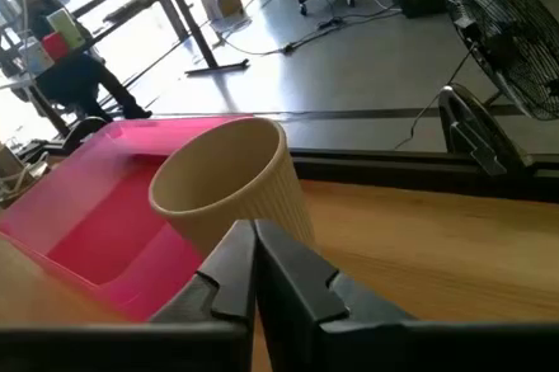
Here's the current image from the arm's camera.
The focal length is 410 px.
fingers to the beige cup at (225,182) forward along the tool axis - 6.0in
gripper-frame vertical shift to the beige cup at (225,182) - 2.0in down
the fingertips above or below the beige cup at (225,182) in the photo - below
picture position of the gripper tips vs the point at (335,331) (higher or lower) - higher
